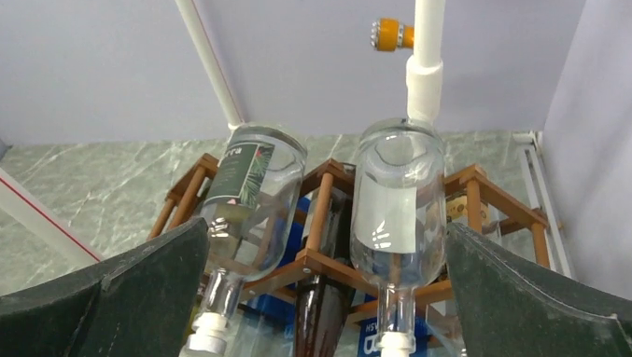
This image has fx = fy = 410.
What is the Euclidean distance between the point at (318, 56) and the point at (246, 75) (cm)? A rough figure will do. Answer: 14 cm
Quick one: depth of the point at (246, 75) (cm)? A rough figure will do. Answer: 75 cm
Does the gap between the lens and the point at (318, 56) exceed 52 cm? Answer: yep
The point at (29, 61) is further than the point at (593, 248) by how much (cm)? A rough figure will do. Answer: 25 cm
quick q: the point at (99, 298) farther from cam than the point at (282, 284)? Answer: nope
